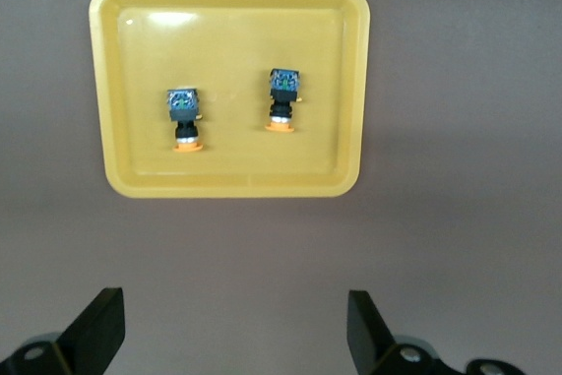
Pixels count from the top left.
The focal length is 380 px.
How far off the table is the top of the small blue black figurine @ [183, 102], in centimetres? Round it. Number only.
3

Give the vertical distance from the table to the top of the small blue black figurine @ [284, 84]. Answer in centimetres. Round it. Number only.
3

